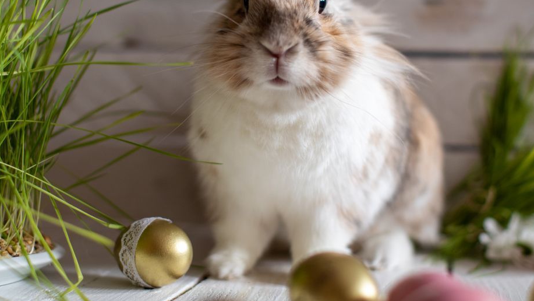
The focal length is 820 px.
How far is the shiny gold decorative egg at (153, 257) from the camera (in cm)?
50.8
